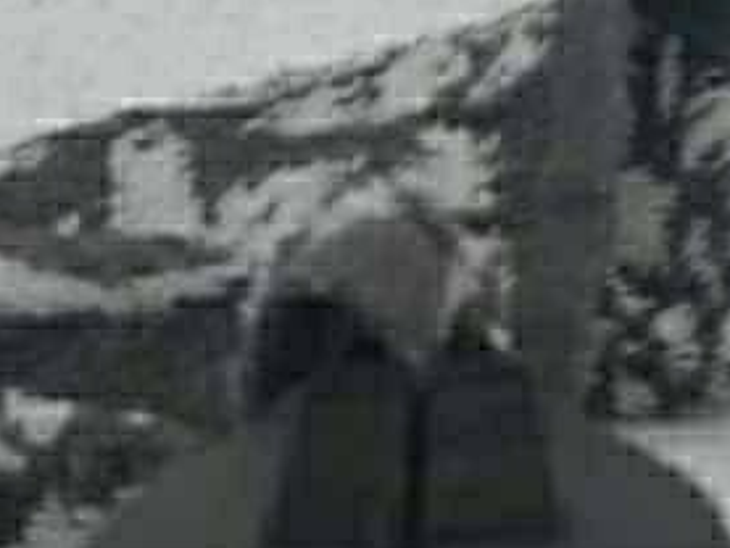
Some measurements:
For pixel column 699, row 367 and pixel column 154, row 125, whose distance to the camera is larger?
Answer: pixel column 154, row 125
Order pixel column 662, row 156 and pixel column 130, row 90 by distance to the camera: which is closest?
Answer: pixel column 662, row 156
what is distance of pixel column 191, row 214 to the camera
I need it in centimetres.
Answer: 32.3 centimeters
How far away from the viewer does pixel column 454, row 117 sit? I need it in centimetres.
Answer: 32.7 centimeters
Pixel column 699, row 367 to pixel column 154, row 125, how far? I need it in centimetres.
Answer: 12.0 centimeters
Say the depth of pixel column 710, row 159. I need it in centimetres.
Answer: 31.8 centimeters
